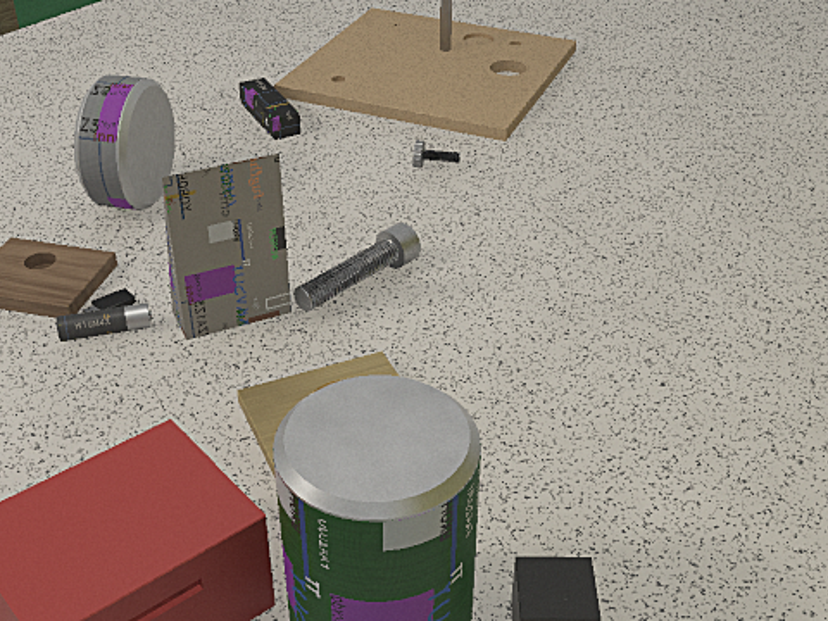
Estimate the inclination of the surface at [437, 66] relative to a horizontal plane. 0°
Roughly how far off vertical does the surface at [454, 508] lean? 0°
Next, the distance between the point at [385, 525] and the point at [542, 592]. 0.099 metres
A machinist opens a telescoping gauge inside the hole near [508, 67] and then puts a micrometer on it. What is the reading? 0.031 metres
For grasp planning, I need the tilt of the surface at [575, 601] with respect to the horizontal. 0°
